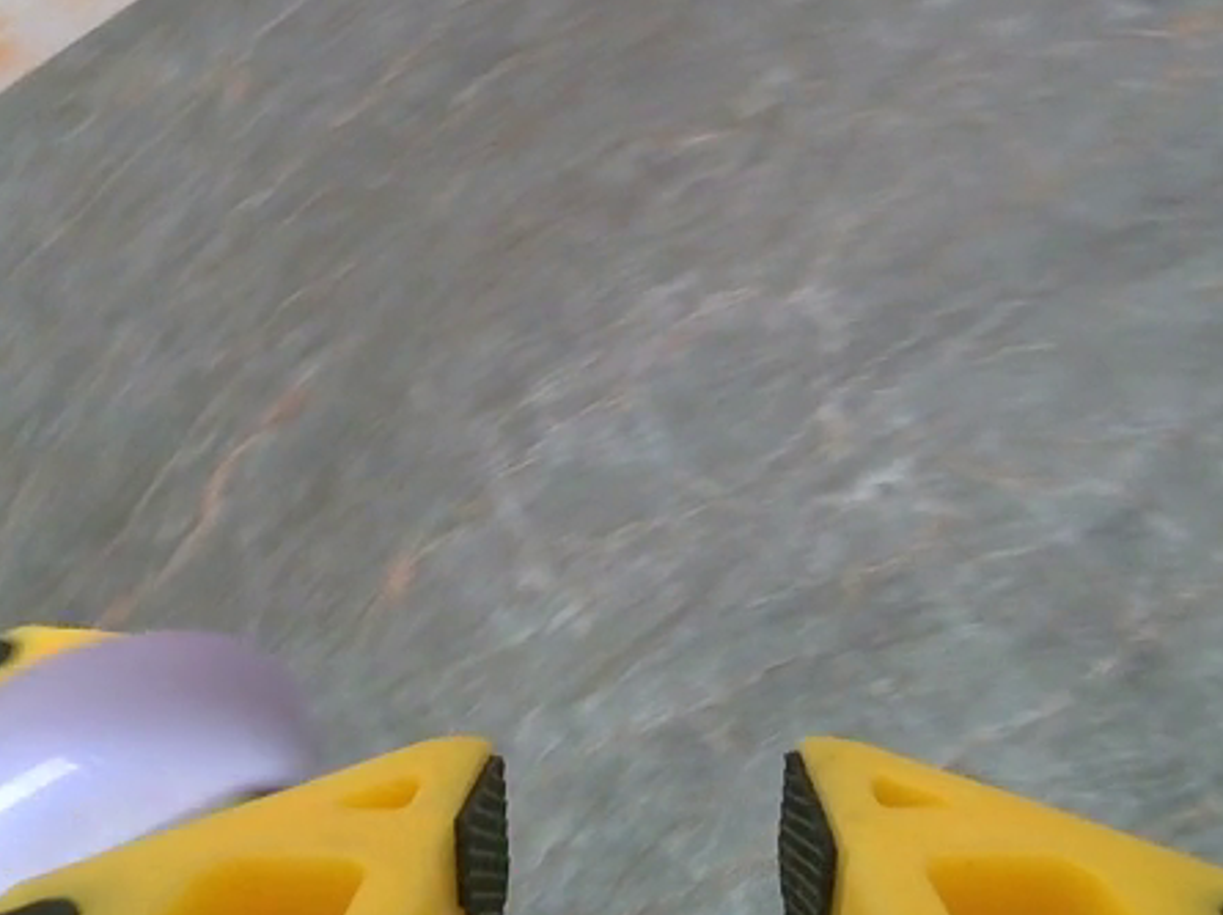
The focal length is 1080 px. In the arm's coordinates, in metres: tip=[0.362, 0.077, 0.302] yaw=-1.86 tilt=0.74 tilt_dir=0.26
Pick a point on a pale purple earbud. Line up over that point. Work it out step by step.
Pale purple earbud: at (114, 740)
Spot straight below the gripper: (1026, 617)
Gap right in the image ~ -0.080 m
Gap up in the image ~ -0.003 m
Image right, in the arm's axes = (cos(yaw), sin(yaw)) = (cos(-1.86), sin(-1.86)) = (-0.285, -0.958)
Image up, in the arm's axes = (-sin(yaw), cos(yaw)) = (0.958, -0.285)
Move = gap right * image right + gap up * image up = -0.080 * (-0.285, -0.958) + (-0.003) * (0.958, -0.285) = (0.020, 0.077) m
New position = tip + move = (0.362, 0.077) + (0.020, 0.077) = (0.382, 0.154) m
Distance to move = sqrt(0.020**2 + 0.077**2) = 0.080 m
Already lined up (within 0.02 m)? 0.080 >= 0.02, so no
